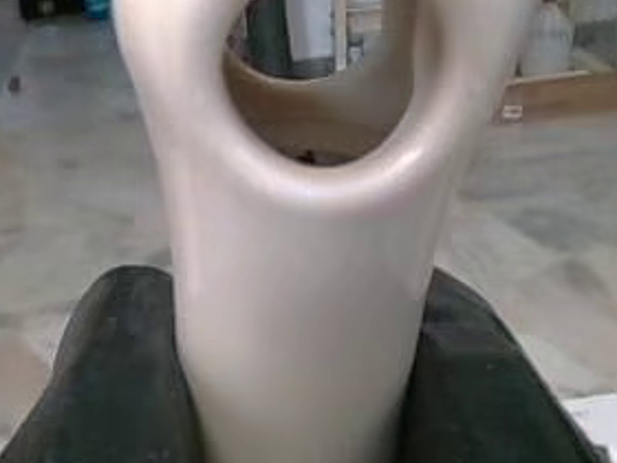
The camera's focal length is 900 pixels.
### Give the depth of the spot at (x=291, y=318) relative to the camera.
Somewhere near 6.6 cm.

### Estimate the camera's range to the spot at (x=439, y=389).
7.5 cm from the camera.

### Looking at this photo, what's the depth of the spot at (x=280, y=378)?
Looks like 6.9 cm.

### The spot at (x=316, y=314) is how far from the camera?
Its depth is about 6.6 cm.

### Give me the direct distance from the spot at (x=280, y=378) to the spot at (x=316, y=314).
Straight line: 0.6 cm.

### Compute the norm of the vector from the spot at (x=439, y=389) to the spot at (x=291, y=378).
~1.4 cm

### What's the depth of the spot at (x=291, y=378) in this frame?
Estimated at 6.9 cm.

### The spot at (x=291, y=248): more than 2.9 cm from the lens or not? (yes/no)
yes

